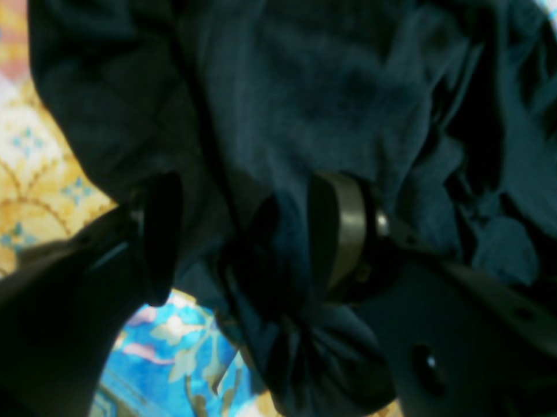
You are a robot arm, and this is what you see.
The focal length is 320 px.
**Tell me how far into the scene the spot at [339, 58] sits, measured from the camera.
a. 0.68 m
b. 0.32 m
c. 0.15 m**
c. 0.15 m

**For my depth test, please say which of the spot at [549, 346] and the spot at [8, 59] is the farther object.
a. the spot at [8, 59]
b. the spot at [549, 346]**
a. the spot at [8, 59]

**Let me know the depth of the spot at [123, 300].
a. 0.05 m
b. 0.08 m**
b. 0.08 m

**Please compare the spot at [491, 256] and the spot at [448, 59] and say which is nearer to the camera.
a. the spot at [448, 59]
b. the spot at [491, 256]**
a. the spot at [448, 59]

**What distance separates the spot at [219, 242] from the camera?
a. 0.02 m
b. 0.04 m
c. 0.08 m
d. 0.14 m**
d. 0.14 m

